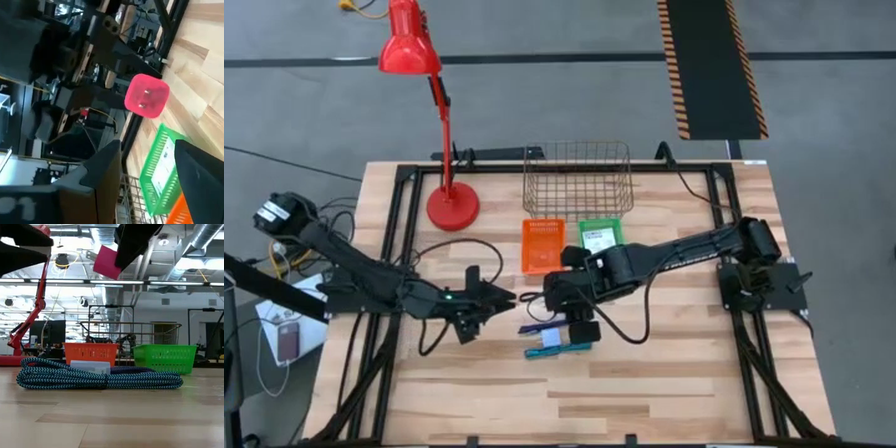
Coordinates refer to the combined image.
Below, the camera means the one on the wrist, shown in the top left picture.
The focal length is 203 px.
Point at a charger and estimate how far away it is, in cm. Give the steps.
Location: (147, 95)
Endpoints: (127, 89), (166, 103)
Apparent size = √((166 − 127)² + (103 − 89)²) = 41 px
True size ≈ 3.5 cm
Distance = focal length × true size / apparent size = 203 × 3.5 / 41 = 17.3 cm
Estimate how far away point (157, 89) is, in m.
0.171
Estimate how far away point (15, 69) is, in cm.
15.4
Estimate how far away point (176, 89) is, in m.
0.519
